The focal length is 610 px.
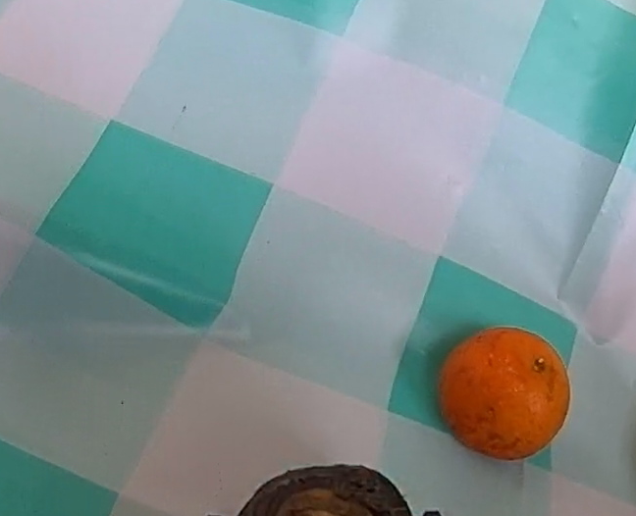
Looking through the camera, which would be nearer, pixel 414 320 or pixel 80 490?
pixel 80 490

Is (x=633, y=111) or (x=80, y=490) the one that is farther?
(x=633, y=111)

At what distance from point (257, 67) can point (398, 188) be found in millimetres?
62

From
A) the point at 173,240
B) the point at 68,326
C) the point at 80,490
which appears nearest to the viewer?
the point at 80,490

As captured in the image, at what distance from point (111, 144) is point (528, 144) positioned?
133mm

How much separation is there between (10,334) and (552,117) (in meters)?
0.178

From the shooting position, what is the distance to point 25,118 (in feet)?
0.551

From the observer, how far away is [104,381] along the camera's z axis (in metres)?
0.147

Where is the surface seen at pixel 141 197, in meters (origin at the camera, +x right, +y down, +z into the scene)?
(-0.052, -0.019, 0.175)

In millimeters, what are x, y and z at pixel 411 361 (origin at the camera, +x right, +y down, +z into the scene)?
(29, 31, 182)

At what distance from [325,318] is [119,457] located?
0.247ft

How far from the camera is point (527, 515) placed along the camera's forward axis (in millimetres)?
152

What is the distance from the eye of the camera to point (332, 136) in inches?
7.66

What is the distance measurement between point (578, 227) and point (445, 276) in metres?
0.051

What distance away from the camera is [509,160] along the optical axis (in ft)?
0.637

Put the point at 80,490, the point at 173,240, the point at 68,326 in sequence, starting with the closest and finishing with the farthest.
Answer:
the point at 80,490 → the point at 68,326 → the point at 173,240

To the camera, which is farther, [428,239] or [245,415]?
[428,239]

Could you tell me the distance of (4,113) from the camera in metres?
0.164

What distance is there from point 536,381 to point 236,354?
0.273 ft

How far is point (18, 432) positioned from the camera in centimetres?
13.0

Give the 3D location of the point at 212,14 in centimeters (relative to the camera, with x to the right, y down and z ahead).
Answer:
(-3.5, -8.5, 19.5)

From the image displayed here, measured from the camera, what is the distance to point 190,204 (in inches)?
7.14

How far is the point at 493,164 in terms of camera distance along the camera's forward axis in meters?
0.195
